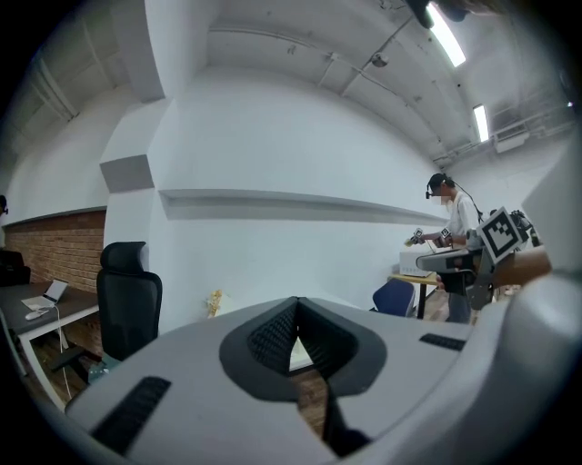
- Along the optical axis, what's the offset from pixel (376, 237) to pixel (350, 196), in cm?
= -27.2
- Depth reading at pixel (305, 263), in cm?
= 100.9
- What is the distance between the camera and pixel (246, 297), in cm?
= 84.2
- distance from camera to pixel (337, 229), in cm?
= 114.6
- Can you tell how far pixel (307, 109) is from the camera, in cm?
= 104.0
